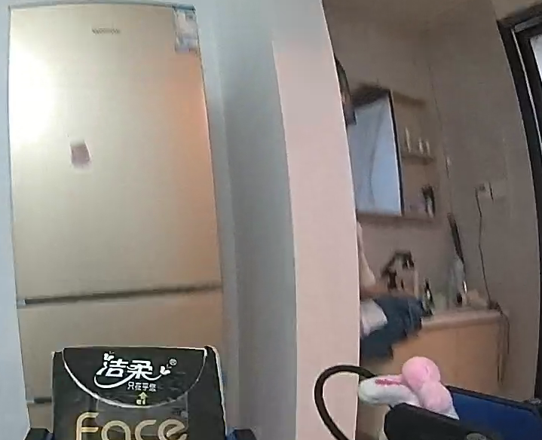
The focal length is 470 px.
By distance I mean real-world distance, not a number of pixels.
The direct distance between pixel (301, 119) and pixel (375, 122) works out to 0.91 metres.
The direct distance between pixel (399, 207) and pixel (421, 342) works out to 0.77 metres.
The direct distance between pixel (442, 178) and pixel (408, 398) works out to 2.30 metres.
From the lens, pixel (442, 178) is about 2.30 metres away.
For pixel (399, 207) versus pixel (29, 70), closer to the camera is pixel (29, 70).
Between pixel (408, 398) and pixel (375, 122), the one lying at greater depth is pixel (375, 122).
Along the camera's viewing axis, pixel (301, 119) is 1.45 metres out.
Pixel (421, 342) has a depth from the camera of 1.53 metres.
